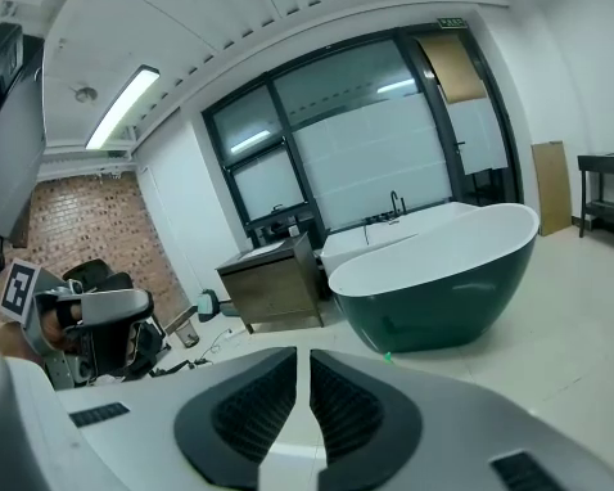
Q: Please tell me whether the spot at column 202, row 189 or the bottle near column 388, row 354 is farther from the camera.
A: spot at column 202, row 189
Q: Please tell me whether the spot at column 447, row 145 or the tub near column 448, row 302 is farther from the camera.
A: spot at column 447, row 145
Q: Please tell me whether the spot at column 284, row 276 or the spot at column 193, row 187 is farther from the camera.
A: spot at column 193, row 187
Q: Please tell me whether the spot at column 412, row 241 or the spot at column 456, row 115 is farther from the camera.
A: spot at column 456, row 115
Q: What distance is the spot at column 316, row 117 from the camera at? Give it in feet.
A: 6.3
